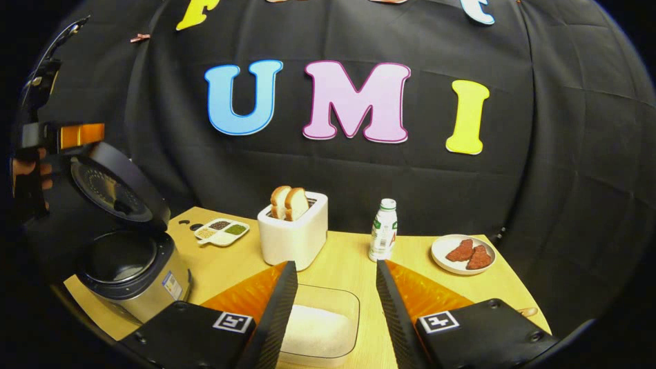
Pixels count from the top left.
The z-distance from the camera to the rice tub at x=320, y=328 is 325 mm.
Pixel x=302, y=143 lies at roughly 783 mm from the camera.
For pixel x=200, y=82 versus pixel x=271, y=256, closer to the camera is pixel x=271, y=256.
